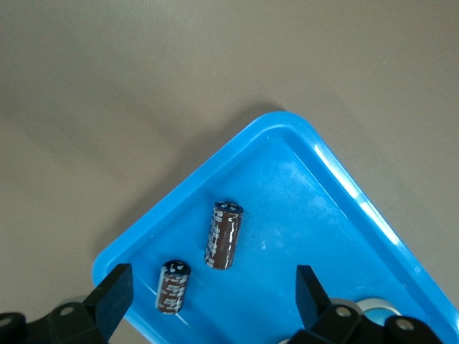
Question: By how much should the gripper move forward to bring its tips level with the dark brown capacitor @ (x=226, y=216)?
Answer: About 9.4 cm.

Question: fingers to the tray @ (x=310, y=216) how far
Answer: About 15.4 cm.

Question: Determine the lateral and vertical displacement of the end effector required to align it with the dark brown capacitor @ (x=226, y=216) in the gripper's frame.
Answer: 0.6 cm to the right and 1.6 cm up.

